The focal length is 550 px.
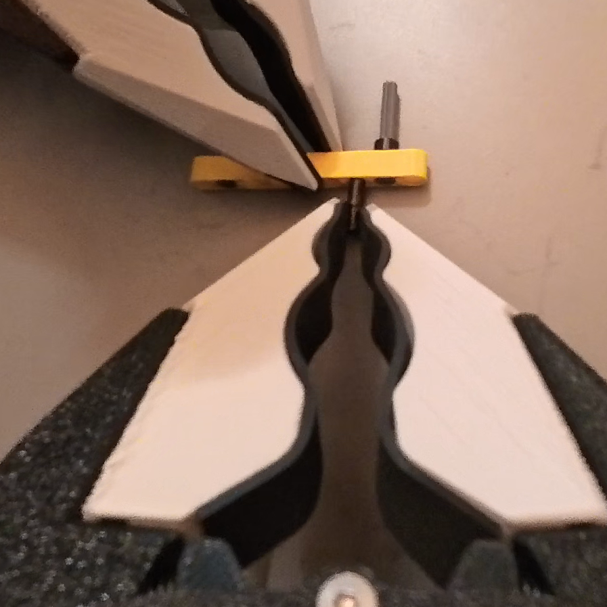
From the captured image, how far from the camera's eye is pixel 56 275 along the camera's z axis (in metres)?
0.18

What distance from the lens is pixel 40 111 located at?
195 millimetres

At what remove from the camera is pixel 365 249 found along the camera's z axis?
0.416ft

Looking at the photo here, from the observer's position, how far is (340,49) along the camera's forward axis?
0.16m

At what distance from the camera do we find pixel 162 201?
175 mm

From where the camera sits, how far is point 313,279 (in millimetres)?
103

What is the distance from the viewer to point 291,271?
10.6 cm

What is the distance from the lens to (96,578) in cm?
6.3

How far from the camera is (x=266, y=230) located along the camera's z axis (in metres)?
0.16
